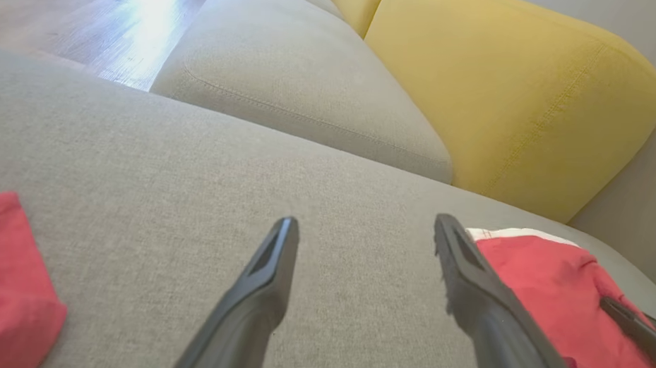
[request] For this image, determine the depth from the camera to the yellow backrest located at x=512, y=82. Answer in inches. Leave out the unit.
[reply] 25.9
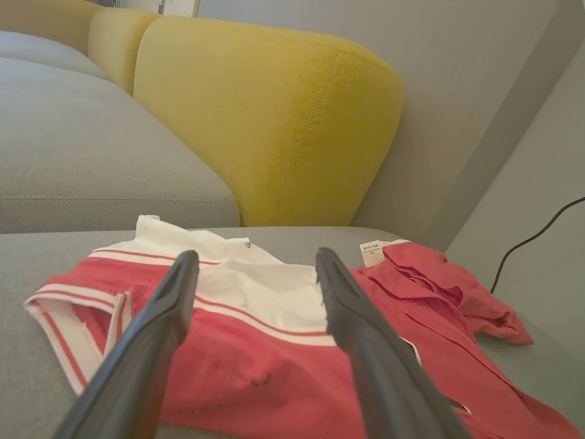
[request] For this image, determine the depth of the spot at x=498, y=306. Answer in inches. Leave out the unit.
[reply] 14.4
